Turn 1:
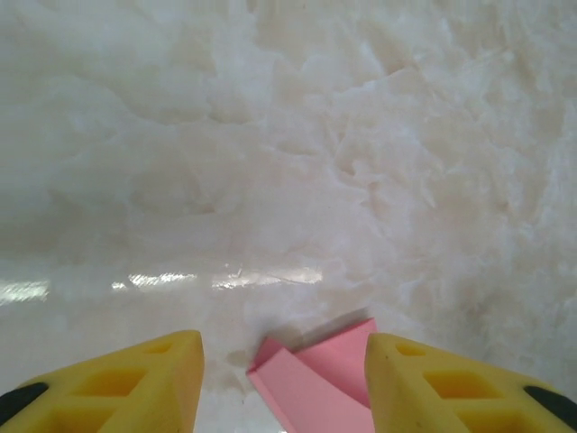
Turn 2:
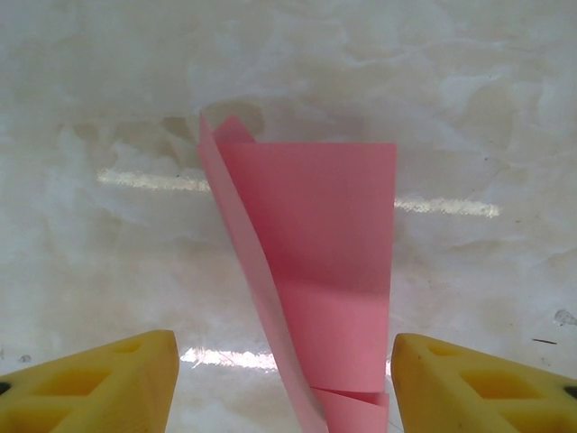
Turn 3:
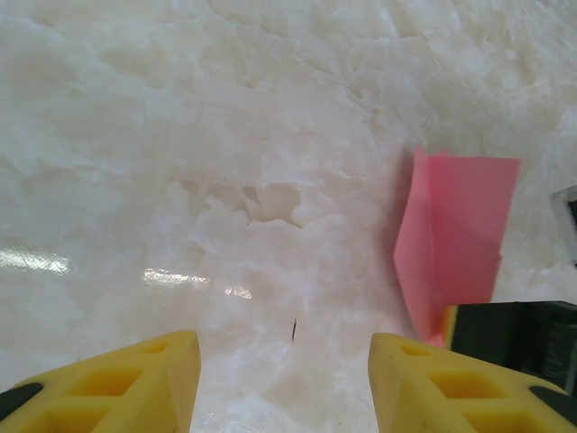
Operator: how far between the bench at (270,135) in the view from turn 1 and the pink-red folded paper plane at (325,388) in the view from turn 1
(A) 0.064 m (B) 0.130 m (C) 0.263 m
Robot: (B)
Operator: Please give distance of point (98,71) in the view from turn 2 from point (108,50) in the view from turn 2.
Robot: 0.009 m
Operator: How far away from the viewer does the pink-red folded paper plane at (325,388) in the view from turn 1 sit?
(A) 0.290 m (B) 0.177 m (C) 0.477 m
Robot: (B)
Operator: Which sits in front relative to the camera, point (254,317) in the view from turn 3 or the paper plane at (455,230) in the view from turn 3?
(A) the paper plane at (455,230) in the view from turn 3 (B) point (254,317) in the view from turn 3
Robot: (B)
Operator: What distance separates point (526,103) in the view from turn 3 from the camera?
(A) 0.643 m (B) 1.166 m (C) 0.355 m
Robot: (C)
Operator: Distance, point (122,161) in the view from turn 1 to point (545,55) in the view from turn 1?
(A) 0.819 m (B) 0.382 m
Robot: (B)
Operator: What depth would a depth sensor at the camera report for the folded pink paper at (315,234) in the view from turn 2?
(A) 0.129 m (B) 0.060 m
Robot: (A)
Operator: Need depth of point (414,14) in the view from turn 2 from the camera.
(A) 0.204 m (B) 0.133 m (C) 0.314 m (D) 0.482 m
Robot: (B)
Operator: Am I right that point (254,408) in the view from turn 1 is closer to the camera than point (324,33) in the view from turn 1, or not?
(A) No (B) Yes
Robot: (B)
